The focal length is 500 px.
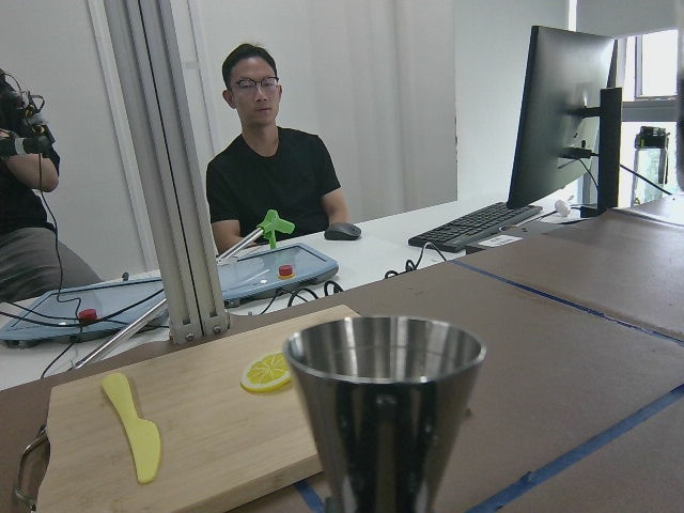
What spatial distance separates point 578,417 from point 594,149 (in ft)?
3.234

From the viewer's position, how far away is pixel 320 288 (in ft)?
3.347

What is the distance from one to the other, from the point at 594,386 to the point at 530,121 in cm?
57.8

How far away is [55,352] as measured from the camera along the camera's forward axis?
85.0 cm

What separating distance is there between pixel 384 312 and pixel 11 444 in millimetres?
410

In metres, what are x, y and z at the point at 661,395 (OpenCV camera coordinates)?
(0.269, 0.116, 0.419)

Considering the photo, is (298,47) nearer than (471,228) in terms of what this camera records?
No

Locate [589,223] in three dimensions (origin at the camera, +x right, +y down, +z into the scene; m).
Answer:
(0.455, -0.065, 0.916)

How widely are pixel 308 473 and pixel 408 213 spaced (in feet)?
4.156

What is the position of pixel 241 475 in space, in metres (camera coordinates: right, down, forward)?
(-0.072, 0.153, 0.351)

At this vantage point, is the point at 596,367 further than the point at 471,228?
No

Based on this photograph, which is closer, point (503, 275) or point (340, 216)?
point (503, 275)

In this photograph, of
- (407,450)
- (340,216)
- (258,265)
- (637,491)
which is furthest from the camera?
(340,216)

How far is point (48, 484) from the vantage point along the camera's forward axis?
0.358 metres

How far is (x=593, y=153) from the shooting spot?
1.090m

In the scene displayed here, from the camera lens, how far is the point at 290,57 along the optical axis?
2.568 meters

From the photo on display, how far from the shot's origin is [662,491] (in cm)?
32.4

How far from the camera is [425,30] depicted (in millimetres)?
2297

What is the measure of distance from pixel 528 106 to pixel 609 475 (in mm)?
685

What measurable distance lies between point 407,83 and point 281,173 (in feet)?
3.564

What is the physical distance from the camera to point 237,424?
0.407 metres

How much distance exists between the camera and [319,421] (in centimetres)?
12.5

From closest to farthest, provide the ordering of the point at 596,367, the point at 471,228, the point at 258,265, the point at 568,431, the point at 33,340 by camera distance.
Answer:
the point at 568,431, the point at 596,367, the point at 33,340, the point at 258,265, the point at 471,228
